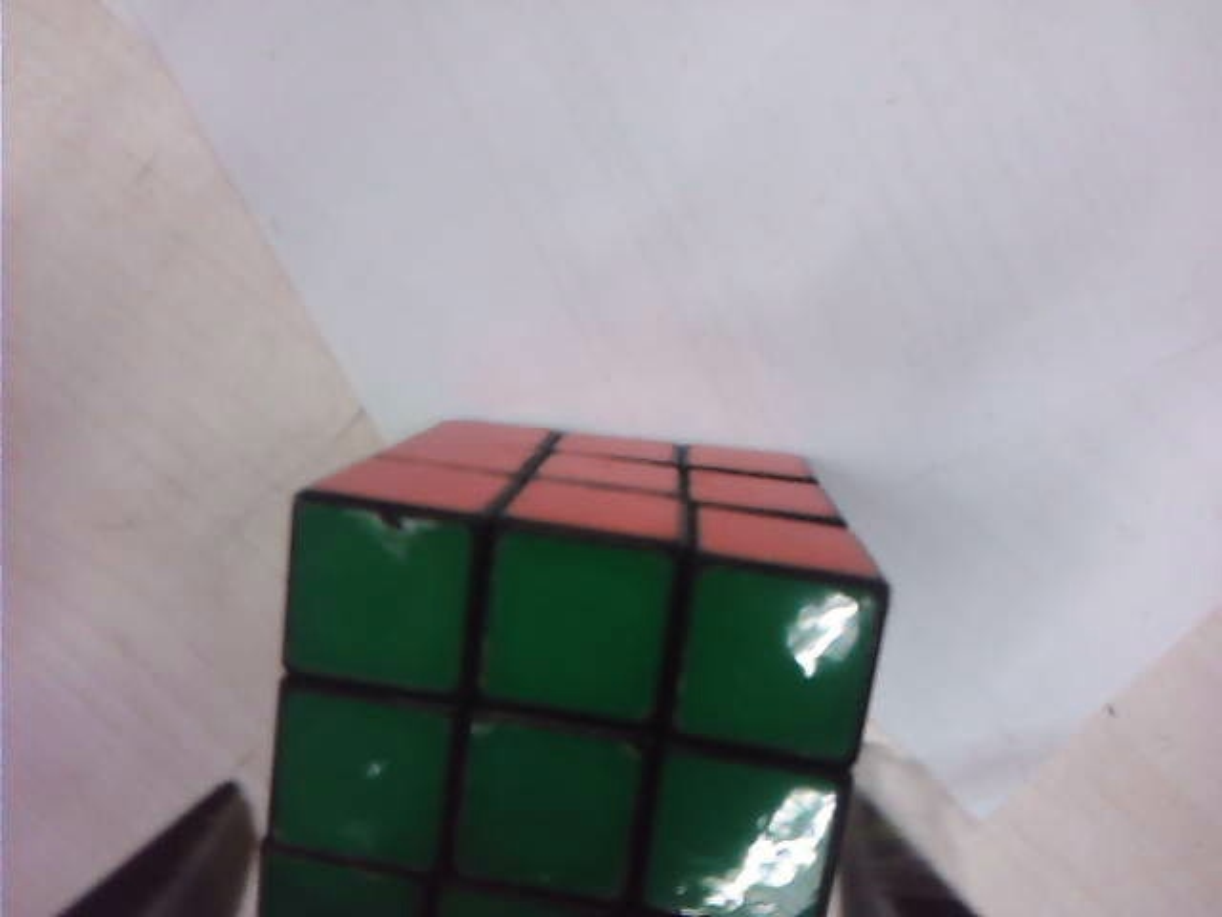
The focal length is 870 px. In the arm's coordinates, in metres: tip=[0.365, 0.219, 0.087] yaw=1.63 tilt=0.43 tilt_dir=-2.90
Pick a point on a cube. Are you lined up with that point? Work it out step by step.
Cube: at (579, 654)
Going straight down, the gripper lands at: (540, 793)
Error right in the image ≈ 0.005 m
Error up in the image ≈ 0.018 m
Image right, in the arm's axes = (cos(yaw), sin(yaw)) = (cos(1.63), sin(1.63)) = (-0.059, 0.998)
Image up, in the arm's axes = (-sin(yaw), cos(yaw)) = (-0.998, -0.059)
Move = error right * image right + error up * image up = 0.005 * (-0.059, 0.998) + 0.018 * (-0.998, -0.059) = (-0.018, 0.004) m
Target = tip + move = (0.365, 0.219) + (-0.018, 0.004) = (0.347, 0.223) m
Distance to move = sqrt((-0.018)^2 + 0.004^2) = 0.018 m
Lined up (within 0.02 m)? 0.018 < 0.02, so yes
